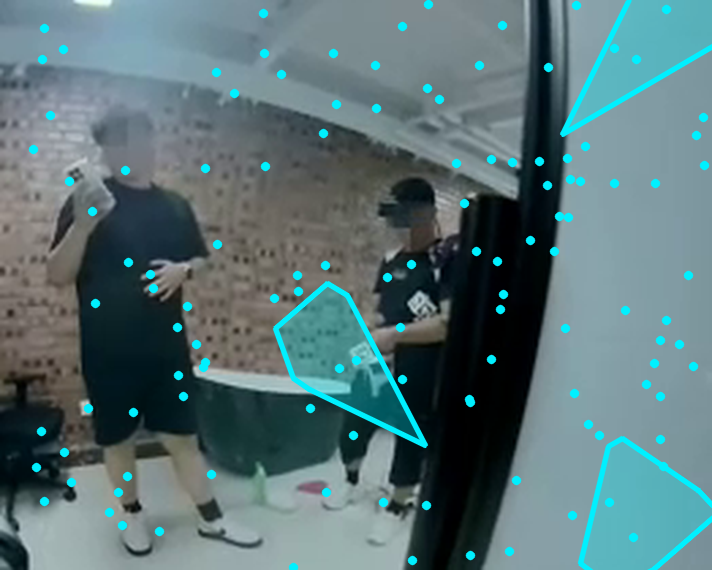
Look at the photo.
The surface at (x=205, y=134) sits 2.72 meters from the camera.
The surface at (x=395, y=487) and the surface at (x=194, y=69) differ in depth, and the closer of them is the surface at (x=395, y=487).
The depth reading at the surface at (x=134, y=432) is 1.39 meters.
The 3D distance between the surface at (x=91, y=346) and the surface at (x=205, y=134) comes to 1.87 meters.
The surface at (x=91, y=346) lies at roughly 1.30 meters from the camera.
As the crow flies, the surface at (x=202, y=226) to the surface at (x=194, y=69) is 1.07 meters.
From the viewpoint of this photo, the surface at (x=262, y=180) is 2.96 meters away.
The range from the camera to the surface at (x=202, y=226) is 2.70 meters.
